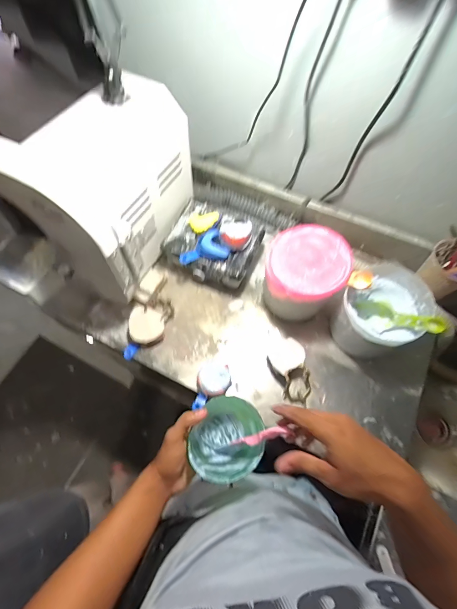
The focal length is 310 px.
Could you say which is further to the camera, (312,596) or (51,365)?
(51,365)

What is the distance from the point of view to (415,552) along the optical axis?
0.344 metres

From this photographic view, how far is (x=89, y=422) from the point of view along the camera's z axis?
146.7 cm

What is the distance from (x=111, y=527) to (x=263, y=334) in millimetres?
443

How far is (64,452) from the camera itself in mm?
1396

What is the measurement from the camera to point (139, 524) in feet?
1.341

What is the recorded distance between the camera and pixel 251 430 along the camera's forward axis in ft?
1.686

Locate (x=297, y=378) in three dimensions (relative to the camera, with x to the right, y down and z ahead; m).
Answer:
(0.151, 0.162, 0.675)

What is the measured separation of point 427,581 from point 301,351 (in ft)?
1.266

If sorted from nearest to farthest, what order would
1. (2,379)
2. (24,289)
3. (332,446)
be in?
1. (332,446)
2. (24,289)
3. (2,379)

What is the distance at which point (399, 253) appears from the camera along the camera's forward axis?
0.717 metres

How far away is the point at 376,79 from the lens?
0.484m

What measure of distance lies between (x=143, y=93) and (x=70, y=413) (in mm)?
1423

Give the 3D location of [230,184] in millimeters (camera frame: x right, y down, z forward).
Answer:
(5, -310, 795)

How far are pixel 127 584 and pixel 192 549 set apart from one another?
8.7 cm

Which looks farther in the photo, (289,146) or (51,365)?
(51,365)

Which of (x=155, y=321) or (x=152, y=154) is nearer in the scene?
(x=152, y=154)

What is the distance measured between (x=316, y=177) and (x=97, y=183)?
47.1cm

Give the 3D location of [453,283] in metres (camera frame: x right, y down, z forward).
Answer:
(0.462, -0.043, 0.631)

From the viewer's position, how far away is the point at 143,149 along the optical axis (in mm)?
592

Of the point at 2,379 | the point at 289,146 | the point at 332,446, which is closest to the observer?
the point at 332,446

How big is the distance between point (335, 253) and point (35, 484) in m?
1.539

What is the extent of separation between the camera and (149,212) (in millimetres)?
648
